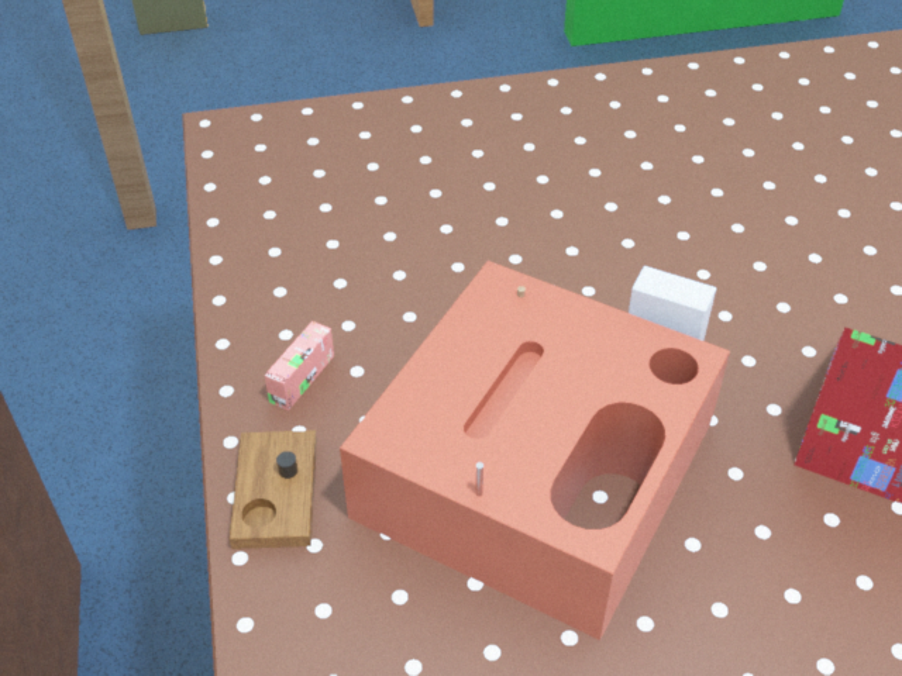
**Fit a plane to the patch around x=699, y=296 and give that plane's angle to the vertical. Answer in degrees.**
90°

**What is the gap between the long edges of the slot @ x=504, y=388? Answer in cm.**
1.8cm

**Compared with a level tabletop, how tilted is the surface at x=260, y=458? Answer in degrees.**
0°

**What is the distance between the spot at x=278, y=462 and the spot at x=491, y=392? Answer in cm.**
15.4cm

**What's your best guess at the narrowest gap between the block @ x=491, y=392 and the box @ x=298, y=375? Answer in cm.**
9.0cm

